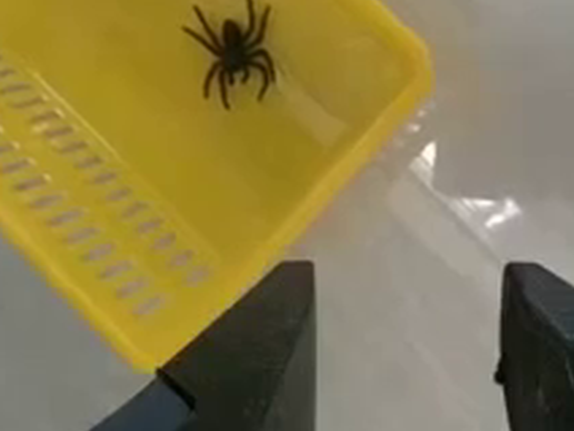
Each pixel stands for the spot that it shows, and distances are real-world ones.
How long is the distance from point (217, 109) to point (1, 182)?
0.067 metres

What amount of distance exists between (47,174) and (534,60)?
0.476ft

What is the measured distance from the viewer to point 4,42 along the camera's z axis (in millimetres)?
293

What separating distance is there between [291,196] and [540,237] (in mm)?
75

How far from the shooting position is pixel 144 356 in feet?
0.766

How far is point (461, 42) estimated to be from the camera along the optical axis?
0.817 ft

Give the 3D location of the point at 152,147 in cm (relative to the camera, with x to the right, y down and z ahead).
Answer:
(-4.2, -2.2, 28.4)

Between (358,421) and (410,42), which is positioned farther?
(358,421)

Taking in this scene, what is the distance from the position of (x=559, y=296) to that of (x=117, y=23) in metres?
0.216

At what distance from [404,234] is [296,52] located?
6.3cm

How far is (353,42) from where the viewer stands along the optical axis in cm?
25.5

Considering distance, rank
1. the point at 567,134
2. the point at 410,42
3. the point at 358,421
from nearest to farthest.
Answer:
the point at 410,42
the point at 567,134
the point at 358,421

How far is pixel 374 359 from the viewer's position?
274mm

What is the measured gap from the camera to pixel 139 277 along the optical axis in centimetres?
25.5

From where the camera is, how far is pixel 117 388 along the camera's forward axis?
1.011 feet

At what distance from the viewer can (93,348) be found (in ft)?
1.014

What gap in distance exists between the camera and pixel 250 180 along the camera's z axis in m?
0.274

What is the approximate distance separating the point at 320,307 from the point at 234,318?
19.0cm

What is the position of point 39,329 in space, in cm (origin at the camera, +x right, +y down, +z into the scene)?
(-8.5, 3.9, 31.5)

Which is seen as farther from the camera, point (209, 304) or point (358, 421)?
point (358, 421)

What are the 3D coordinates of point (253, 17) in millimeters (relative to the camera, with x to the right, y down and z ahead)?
(-10, -60, 264)

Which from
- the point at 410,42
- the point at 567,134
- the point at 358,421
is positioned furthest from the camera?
the point at 358,421
